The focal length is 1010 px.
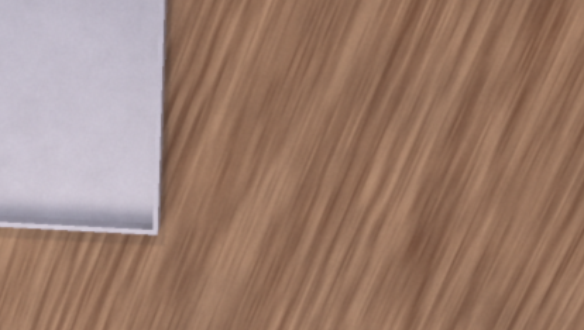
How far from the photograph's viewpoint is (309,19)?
41.1 cm

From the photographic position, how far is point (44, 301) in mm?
438

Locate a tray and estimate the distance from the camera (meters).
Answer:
(21, 37), 0.407 meters

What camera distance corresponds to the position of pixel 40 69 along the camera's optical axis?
16.16 inches

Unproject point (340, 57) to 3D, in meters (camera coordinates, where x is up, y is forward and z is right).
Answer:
(0.044, 0.416, 0.020)

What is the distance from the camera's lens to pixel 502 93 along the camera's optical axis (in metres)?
0.421

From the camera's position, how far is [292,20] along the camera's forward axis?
16.20 inches

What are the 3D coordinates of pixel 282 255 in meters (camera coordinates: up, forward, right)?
(-0.039, 0.436, -0.004)

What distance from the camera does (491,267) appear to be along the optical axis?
440 millimetres

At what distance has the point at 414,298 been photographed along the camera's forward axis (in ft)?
1.452

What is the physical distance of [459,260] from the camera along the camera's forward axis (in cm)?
43.9

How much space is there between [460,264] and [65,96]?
0.182 m
